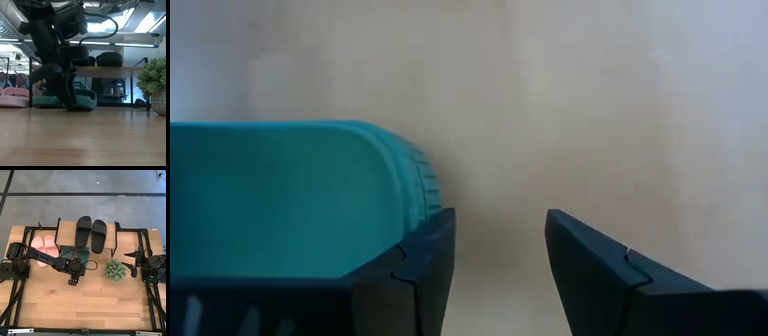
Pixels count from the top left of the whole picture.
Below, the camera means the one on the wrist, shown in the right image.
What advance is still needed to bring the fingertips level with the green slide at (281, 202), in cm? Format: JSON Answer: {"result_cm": 0.6}
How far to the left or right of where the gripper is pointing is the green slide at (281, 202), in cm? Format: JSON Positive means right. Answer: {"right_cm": -8.2}
